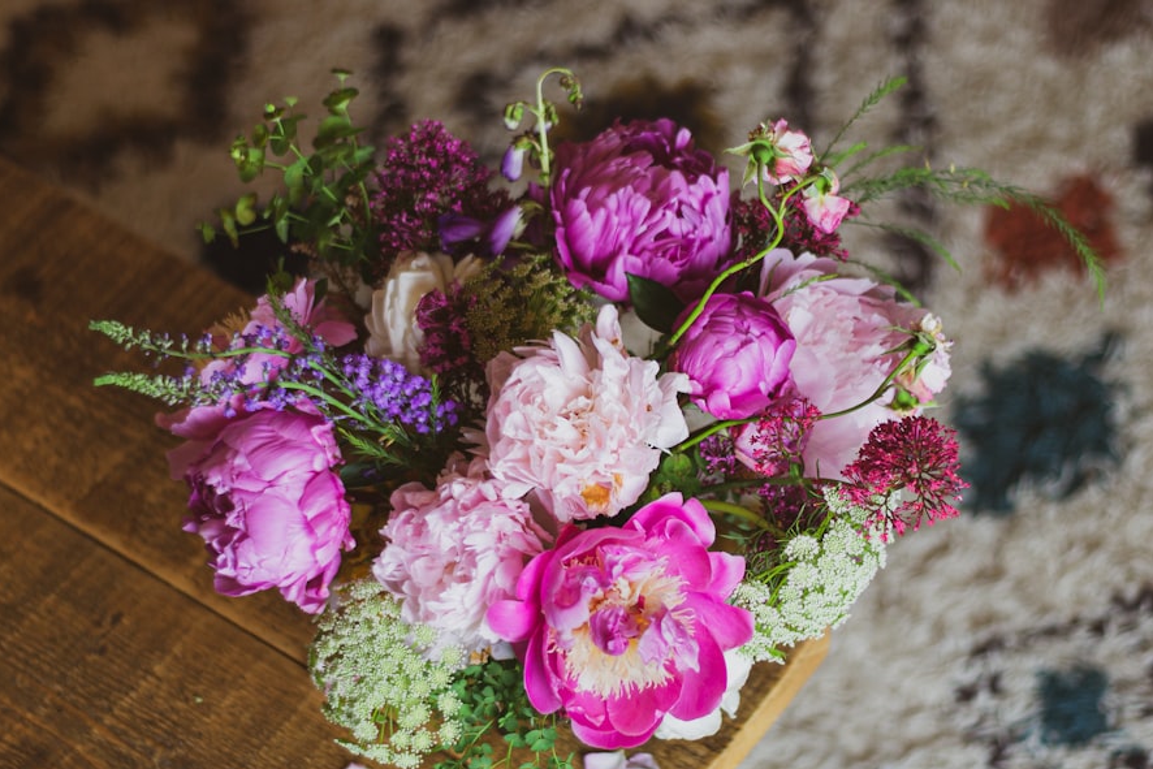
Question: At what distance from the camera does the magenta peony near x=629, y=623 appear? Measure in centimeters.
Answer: 74.3cm.

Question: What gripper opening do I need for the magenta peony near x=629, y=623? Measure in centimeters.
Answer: 11.3cm.

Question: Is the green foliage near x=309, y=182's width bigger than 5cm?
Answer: Yes.

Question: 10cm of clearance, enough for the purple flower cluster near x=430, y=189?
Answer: Yes.

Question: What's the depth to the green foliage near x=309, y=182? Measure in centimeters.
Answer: 88.7cm.

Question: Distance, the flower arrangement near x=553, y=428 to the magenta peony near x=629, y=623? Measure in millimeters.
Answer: 96mm.

